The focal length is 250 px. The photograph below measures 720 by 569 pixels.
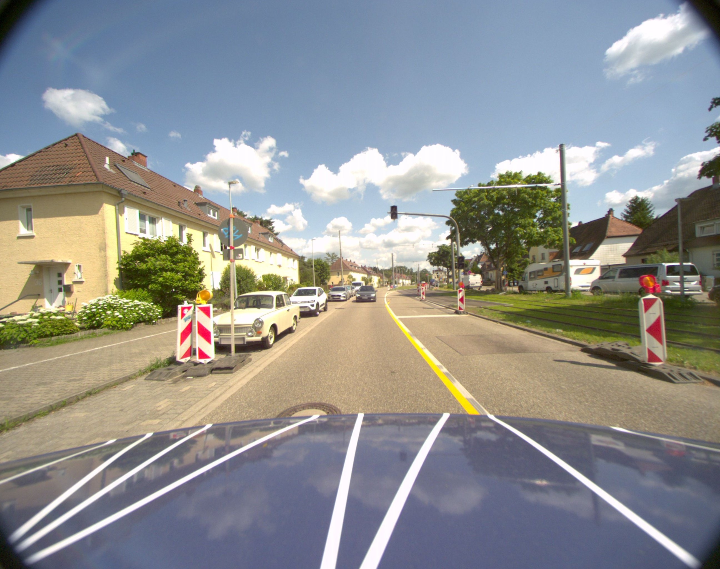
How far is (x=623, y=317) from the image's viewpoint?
1032 centimetres

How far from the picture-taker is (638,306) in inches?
468

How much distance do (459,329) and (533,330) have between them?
222 centimetres

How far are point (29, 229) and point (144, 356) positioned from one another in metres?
12.7

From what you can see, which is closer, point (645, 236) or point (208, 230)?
point (208, 230)

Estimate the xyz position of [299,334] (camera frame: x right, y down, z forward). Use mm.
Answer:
(-2150, 1642, 8819)

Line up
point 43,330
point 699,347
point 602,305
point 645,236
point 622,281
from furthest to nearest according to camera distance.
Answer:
1. point 645,236
2. point 622,281
3. point 602,305
4. point 43,330
5. point 699,347

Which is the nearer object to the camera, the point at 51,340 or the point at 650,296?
the point at 51,340

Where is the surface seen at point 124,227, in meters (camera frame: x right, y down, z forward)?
(-11.54, -2.91, 12.28)

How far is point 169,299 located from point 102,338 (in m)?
3.73

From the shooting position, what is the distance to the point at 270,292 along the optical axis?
23.9 meters

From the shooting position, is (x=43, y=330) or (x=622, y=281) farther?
(x=622, y=281)

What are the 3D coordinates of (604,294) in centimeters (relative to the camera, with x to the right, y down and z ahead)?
(1336, 38, 1387)

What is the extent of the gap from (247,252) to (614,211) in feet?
158

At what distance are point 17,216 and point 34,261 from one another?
2270 millimetres

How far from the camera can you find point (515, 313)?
1282 centimetres

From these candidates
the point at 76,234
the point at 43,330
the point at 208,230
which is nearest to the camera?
the point at 43,330

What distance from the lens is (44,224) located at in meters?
11.6

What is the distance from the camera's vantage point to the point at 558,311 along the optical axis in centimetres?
1298

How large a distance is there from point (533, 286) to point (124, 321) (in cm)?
2774

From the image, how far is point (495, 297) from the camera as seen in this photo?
24.0 m

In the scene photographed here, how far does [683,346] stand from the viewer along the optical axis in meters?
6.00

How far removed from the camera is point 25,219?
467 inches
